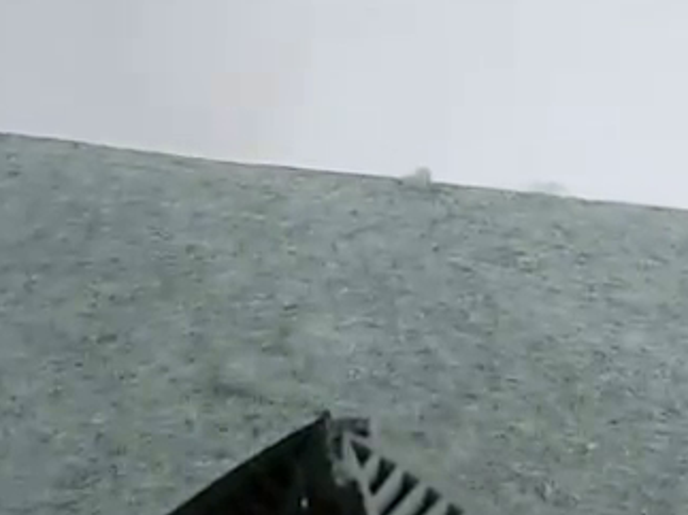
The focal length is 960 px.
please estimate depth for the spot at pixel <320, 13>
43.8 centimeters
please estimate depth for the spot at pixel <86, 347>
33.9 centimeters
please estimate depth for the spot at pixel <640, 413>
32.4 centimeters
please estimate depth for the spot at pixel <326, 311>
36.6 centimeters
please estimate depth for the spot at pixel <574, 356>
35.0 centimeters
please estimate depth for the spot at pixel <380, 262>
39.8 centimeters
